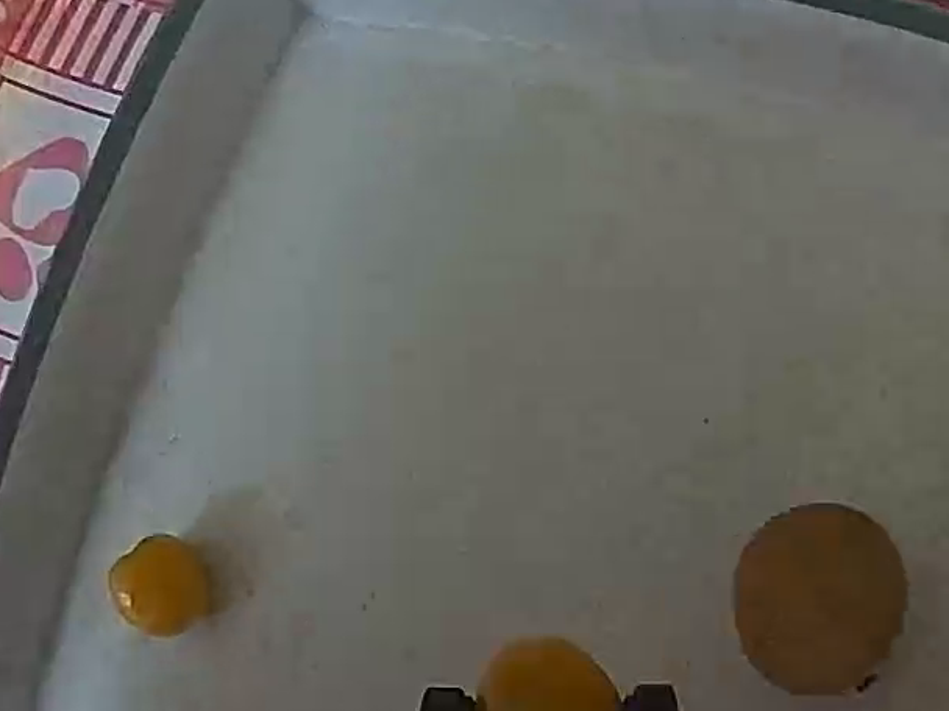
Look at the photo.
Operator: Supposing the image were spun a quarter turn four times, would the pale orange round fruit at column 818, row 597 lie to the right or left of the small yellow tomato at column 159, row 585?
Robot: right
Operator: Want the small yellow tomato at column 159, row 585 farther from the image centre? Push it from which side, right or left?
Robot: right
